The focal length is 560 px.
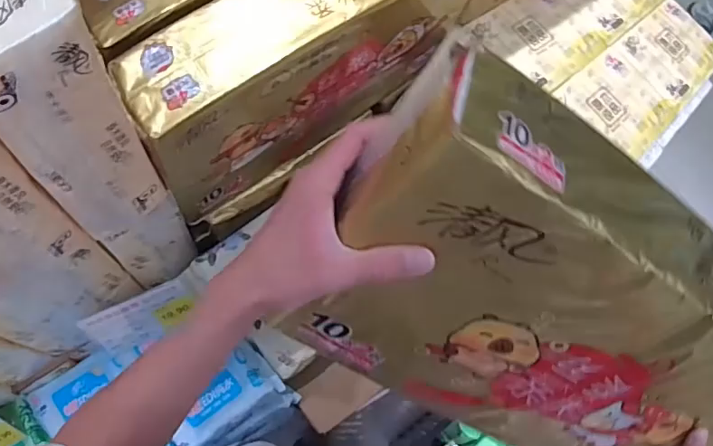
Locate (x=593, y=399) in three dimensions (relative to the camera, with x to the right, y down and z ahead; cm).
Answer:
(18.2, 13.8, 38.8)

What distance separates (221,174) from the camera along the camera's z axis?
1.944 ft

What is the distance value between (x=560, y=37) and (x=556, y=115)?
516 millimetres

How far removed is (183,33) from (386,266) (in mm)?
288

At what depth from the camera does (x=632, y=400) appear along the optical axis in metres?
0.380

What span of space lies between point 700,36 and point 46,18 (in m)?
0.946

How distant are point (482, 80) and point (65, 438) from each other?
374 mm

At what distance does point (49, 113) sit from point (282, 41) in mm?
222

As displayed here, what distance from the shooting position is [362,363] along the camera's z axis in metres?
0.440

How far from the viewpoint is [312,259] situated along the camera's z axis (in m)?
0.335

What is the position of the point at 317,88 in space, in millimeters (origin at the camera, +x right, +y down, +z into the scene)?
(-40, -140, 571)

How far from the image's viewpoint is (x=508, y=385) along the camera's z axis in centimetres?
40.9

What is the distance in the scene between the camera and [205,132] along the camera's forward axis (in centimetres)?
47.9

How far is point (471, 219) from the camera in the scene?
0.289 metres

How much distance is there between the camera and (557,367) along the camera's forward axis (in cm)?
37.2

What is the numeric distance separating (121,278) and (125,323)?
0.058 metres

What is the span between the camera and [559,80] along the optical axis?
713mm

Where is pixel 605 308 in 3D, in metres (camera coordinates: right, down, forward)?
(0.151, 0.054, 0.313)
